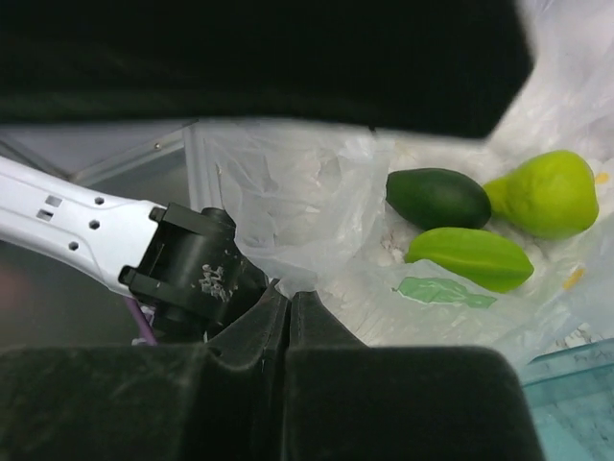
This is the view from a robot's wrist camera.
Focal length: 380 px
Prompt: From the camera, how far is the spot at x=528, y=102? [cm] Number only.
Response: 40.1

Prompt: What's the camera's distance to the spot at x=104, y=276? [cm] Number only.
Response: 24.1

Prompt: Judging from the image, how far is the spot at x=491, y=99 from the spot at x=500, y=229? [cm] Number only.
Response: 33.5

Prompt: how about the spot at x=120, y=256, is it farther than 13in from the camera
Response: no

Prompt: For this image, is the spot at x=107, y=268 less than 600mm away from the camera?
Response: yes

